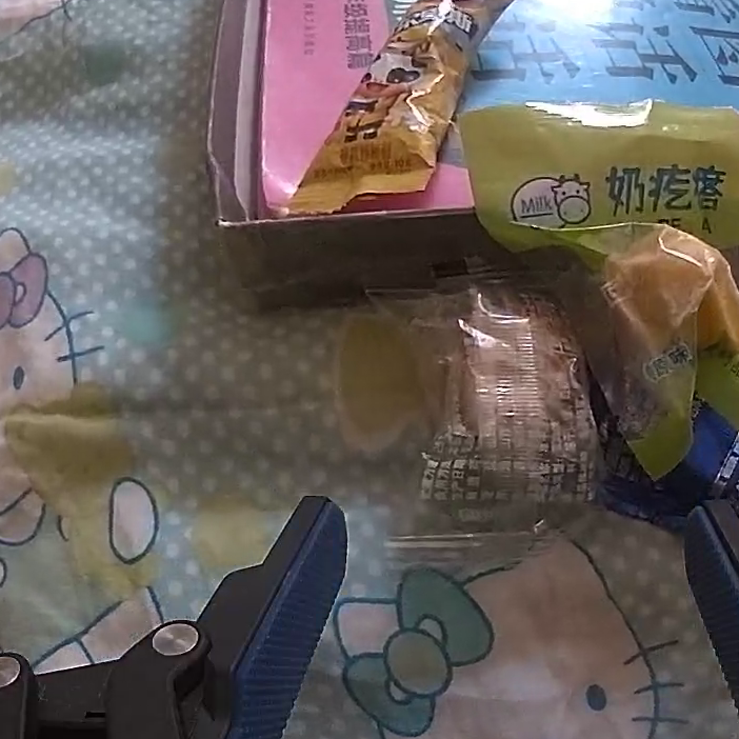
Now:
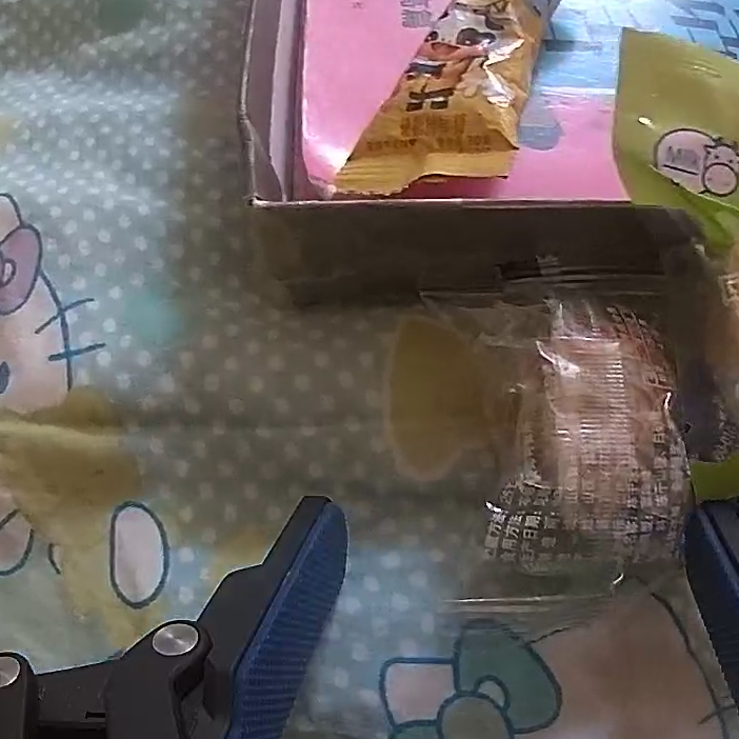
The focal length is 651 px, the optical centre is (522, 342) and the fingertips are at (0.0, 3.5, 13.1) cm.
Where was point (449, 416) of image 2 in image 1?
[390, 392]
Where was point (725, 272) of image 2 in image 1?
[604, 281]
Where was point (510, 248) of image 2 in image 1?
[438, 252]
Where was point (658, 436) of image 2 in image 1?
[564, 393]
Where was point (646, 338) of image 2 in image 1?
[553, 315]
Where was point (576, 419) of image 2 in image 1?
[493, 380]
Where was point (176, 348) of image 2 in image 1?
[163, 348]
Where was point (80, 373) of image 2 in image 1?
[84, 371]
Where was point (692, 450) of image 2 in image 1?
[607, 415]
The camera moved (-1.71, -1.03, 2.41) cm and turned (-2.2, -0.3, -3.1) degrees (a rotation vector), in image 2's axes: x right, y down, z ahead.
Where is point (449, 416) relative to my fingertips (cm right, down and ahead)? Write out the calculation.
In image 1: (390, 392)
Lens distortion: small
Corrected for the turn = (390, 392) rotated by (2.2, 0.3, 3.1) degrees = (392, 360)
Parallax in x = 392 − 449 = -57 px
Pixels from centre = 392 − 522 = -130 px
Depth = (focal length × move right − pixels from centre × move ahead) ÷ parallax = (651 × (-1.71) − (-130) × 2.41) ÷ (-57) = (-1113.21 − (-313.3)) ÷ (-57) = -799.91 ÷ (-57) = 14.0 cm
Right of the camera = (x − centre x) × depth ÷ focal length = (449 − 522) × 14.0 ÷ 651 = -1.6 cm
Down from the camera = (y − centre y) × depth ÷ focal length = (416 − 342) × 14.0 ÷ 651 = 1.6 cm
Offset = (right, down, depth) − fingertips = (-1.6, 1.6, 14.0) − (0.0, 3.5, 13.1) = (-1.6, -1.9, 0.9) cm
Between the fingers? maybe
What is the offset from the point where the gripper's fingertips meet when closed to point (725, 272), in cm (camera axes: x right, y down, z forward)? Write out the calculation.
In image 1: (604, 281)
Lens distortion: small
Corrected for the turn = (604, 281) rotated by (2.2, 0.3, 3.1) degrees = (612, 260)
Parallax in x = 612 − 725 = -113 px
Pixels from centre = 612 − 522 = 90 px
Depth = (focal length × move right − pixels from centre × move ahead) ÷ parallax = (651 × (-1.71) − 90 × 2.41) ÷ (-113) = (-1113.21 − 216.9) ÷ (-113) = -1330.11 ÷ (-113) = 11.8 cm
Right of the camera = (x − centre x) × depth ÷ focal length = (725 − 522) × 11.8 ÷ 651 = 3.7 cm
Down from the camera = (y − centre y) × depth ÷ focal length = (272 − 342) × 11.8 ÷ 651 = -1.3 cm
Offset = (right, down, depth) − fingertips = (3.7, -1.3, 11.8) − (0.0, 3.5, 13.1) = (3.7, -4.8, -1.3) cm
Between the fingers? no
